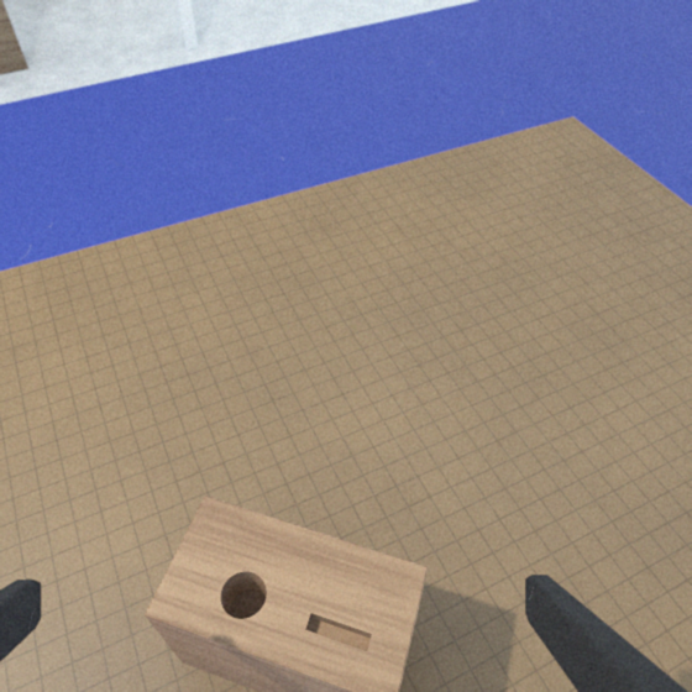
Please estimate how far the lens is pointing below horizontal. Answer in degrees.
51 deg.
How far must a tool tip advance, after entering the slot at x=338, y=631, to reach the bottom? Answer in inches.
0.2in.
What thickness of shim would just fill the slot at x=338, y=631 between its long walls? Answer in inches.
0.2in.
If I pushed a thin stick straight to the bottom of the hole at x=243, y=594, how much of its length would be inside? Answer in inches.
0.7in.
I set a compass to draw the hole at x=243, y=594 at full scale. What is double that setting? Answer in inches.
0.5in.
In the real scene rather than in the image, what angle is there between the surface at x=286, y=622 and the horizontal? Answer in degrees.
0 deg.
